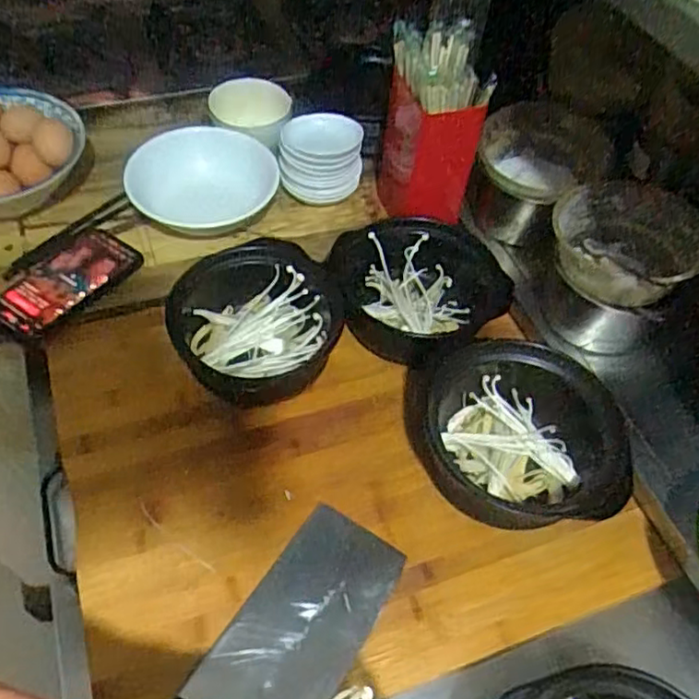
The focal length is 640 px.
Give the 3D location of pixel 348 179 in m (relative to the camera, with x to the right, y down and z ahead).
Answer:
(-0.002, -0.207, 0.781)

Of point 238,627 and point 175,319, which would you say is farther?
point 175,319

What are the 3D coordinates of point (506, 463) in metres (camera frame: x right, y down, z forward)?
(0.142, 0.103, 0.579)

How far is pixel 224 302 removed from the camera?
0.691 m

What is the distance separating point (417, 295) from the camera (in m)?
0.704

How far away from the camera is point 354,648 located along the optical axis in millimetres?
500

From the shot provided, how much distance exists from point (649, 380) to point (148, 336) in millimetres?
517

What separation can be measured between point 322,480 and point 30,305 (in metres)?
0.347

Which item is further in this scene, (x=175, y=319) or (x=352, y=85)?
(x=352, y=85)

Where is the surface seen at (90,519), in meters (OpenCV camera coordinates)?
(-0.223, 0.147, 0.554)

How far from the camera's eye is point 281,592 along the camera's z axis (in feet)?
1.715

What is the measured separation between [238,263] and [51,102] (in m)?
0.332

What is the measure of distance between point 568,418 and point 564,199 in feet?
0.715

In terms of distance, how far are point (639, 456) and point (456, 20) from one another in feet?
1.549

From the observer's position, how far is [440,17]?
0.652 meters

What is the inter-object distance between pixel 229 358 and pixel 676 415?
43.6 cm

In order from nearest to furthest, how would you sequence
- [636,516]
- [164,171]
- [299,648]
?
[299,648] → [636,516] → [164,171]

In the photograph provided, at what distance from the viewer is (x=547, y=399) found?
2.040 feet

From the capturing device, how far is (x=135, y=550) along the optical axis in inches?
21.23

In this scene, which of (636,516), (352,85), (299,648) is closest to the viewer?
(299,648)

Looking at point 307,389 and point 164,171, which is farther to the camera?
point 164,171

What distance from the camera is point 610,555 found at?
0.564 m

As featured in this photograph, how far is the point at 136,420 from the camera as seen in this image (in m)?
0.620
